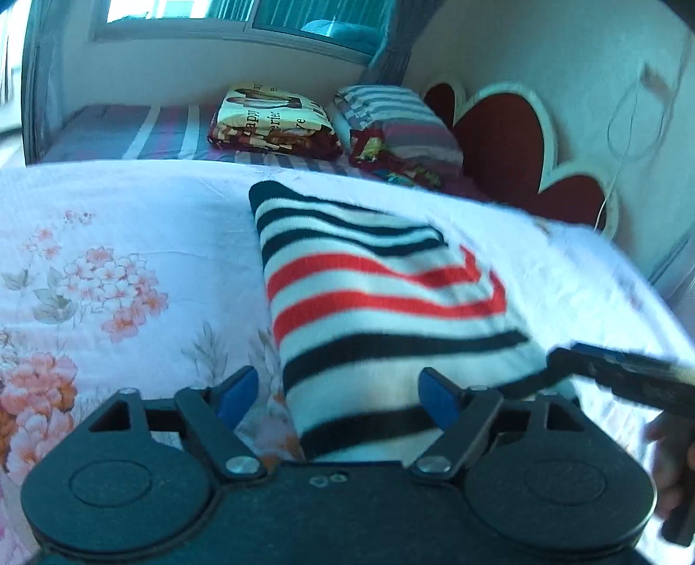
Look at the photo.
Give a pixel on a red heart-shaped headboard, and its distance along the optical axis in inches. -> (513,138), 49.1in
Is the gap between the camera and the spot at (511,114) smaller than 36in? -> No
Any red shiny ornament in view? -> No
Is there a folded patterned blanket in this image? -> Yes
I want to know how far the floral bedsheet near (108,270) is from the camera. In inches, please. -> 7.5in
